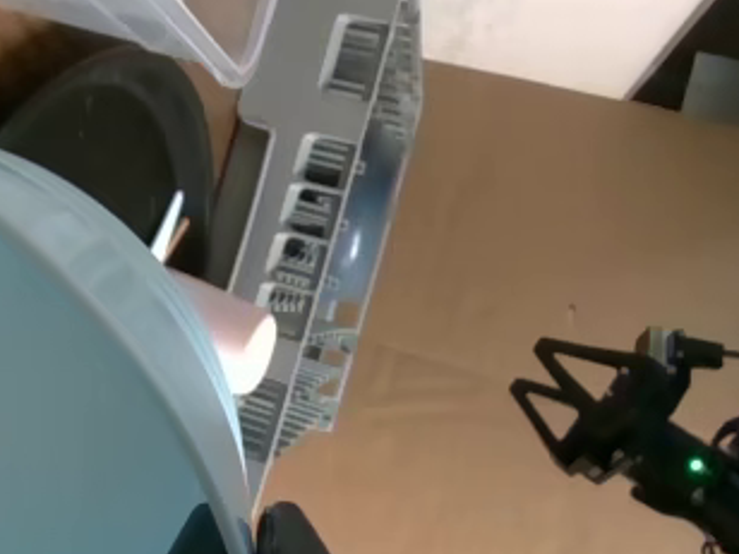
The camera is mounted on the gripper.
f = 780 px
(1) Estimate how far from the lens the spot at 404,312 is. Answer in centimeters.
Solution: Around 109.9 centimeters
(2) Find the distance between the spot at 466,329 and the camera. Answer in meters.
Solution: Around 1.091 meters
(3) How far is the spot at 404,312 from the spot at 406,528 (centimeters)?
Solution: Around 29.3 centimeters
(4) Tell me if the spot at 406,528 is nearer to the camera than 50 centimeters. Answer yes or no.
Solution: No
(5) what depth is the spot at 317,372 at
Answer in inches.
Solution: Around 40.0 inches
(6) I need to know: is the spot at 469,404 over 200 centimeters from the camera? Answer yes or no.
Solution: No
